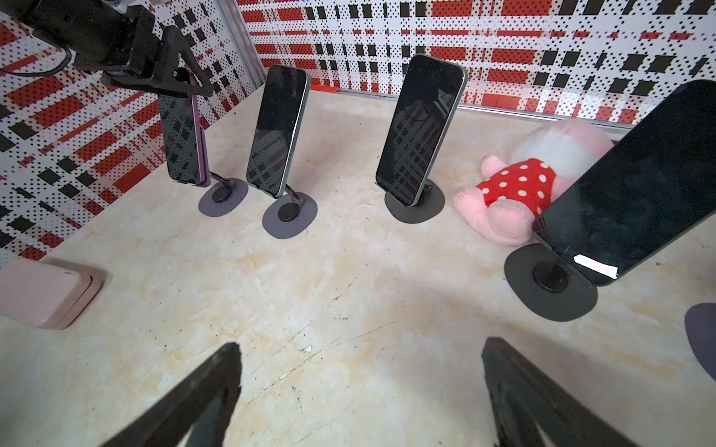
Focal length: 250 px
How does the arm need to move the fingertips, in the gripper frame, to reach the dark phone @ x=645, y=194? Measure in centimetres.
Right: 21.7 cm, up: 1.7 cm, forward: 11.3 cm.

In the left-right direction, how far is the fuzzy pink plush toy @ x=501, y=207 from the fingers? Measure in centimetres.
Right: 14.0 cm.

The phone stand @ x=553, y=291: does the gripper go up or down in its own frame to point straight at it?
Down.

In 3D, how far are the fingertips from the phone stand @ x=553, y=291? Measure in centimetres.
26.3 cm.

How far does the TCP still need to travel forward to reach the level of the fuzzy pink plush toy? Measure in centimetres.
16.2 cm.

